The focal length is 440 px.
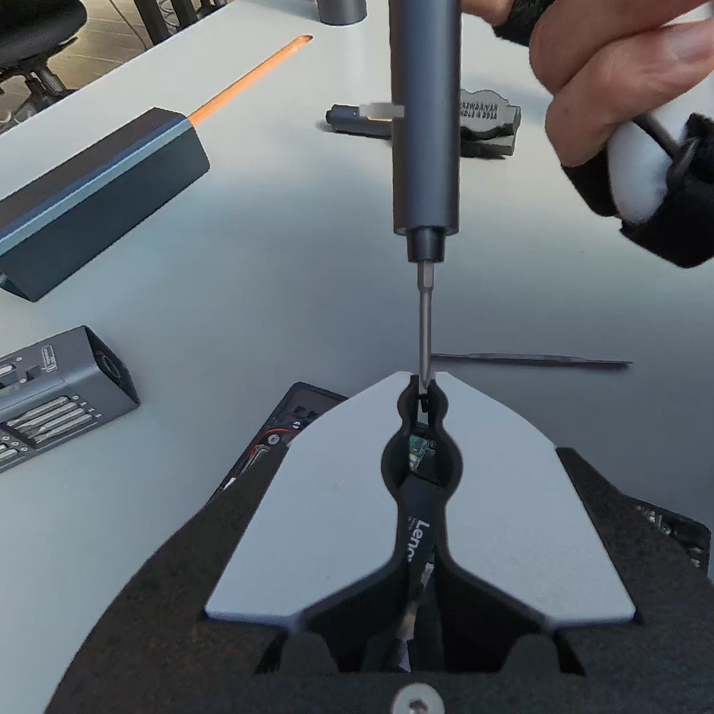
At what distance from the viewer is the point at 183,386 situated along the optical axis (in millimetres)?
275

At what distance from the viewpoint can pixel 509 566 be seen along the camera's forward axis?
63 millimetres

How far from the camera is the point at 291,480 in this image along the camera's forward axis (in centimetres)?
8.6

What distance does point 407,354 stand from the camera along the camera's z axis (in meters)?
0.263

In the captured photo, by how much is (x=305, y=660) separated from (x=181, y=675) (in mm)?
16

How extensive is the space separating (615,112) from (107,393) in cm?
25.2

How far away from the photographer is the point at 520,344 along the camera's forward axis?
0.255 m

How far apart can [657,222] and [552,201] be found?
0.248 meters

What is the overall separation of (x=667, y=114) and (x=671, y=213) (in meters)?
0.023

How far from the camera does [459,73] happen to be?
0.366ft

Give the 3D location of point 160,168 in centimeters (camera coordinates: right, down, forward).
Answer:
(-14.5, -14.0, 38.8)

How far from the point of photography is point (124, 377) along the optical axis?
27.6 centimetres

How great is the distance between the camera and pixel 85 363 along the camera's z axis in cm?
24.1

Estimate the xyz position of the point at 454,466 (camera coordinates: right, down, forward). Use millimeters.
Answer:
(21, 23, 87)

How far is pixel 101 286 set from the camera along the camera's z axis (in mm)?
345

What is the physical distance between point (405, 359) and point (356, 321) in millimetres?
46

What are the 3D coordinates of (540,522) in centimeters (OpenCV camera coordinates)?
(3.2, 2.9, 7.0)
